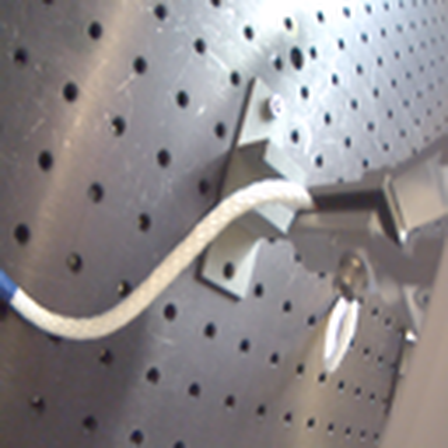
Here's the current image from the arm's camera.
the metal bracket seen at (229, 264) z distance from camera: 19.4 centimeters
